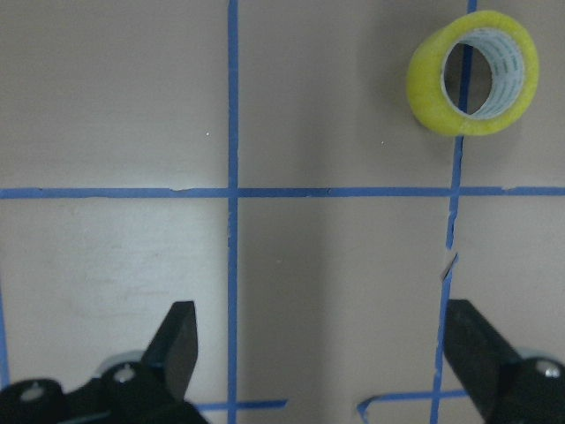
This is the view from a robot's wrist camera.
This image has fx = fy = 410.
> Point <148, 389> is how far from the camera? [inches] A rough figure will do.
The depth is 4 inches.
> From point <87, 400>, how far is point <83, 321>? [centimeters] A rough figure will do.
My estimate is 38 centimeters.
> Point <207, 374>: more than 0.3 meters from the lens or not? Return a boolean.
true
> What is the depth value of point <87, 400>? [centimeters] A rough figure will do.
It's roughly 10 centimeters from the lens.
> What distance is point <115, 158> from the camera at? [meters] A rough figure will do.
Estimated at 0.41 meters.
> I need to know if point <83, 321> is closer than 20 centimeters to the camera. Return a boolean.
false
